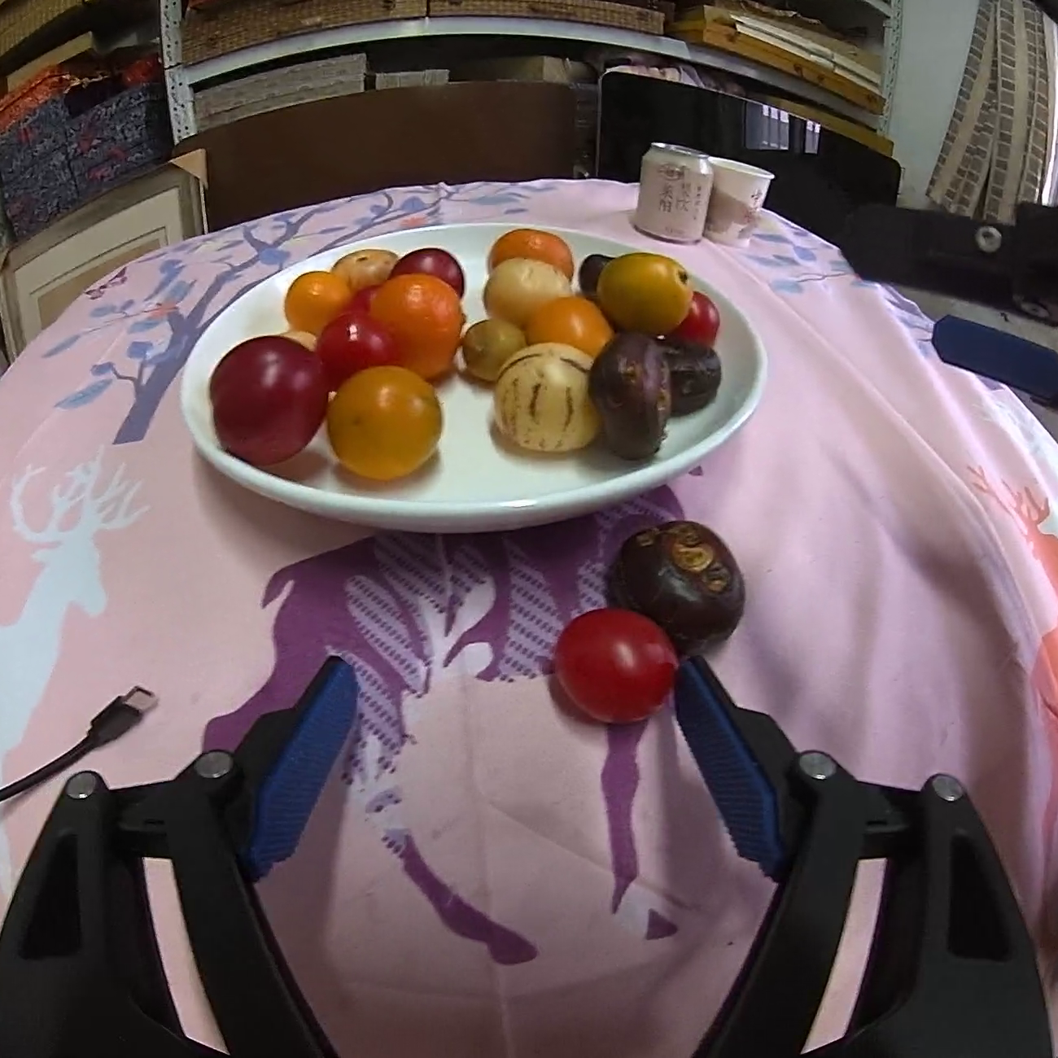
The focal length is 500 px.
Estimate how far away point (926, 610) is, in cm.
14.5
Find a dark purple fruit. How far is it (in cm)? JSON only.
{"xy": [680, 587], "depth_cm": 12.8}
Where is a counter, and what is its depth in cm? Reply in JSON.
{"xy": [888, 505], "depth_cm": 18.0}
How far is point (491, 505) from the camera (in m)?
0.121
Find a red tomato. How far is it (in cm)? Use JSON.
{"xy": [615, 666], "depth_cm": 11.3}
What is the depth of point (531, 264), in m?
0.205
